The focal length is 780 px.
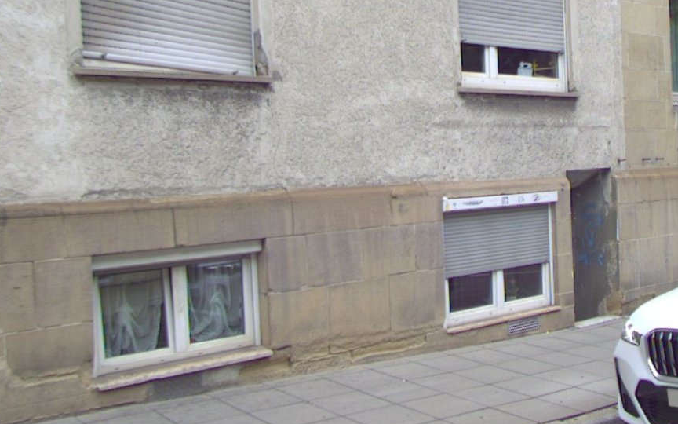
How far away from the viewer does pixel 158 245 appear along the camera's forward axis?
620 cm

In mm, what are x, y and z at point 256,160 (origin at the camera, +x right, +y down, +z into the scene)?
(-693, -427, 6781)

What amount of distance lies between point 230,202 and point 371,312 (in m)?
1.74

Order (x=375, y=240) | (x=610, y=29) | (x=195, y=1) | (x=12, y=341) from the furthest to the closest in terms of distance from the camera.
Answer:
(x=12, y=341)
(x=610, y=29)
(x=375, y=240)
(x=195, y=1)

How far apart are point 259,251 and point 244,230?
35 centimetres

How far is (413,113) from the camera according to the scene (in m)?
7.76

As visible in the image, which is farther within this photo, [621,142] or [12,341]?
[12,341]

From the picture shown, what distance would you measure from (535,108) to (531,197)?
3.29ft

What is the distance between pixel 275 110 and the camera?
22.6 ft

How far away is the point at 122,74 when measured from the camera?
20.2 ft

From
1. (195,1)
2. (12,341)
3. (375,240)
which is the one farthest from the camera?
(12,341)

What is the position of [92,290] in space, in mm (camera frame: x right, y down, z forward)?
(-1867, 569, 6172)

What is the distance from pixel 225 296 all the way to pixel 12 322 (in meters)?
1.76

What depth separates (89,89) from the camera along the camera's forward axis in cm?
601

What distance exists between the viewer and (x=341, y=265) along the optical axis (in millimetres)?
7159

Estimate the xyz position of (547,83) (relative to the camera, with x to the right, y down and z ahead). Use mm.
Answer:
(2485, -1467, 9048)

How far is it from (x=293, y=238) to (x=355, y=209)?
691 mm

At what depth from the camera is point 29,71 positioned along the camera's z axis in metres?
5.78

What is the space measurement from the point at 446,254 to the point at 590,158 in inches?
104

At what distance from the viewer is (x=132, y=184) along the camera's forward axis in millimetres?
6191

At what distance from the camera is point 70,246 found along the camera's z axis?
5853 mm

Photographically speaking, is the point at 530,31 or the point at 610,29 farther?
the point at 610,29

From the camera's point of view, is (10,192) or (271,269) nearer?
(10,192)
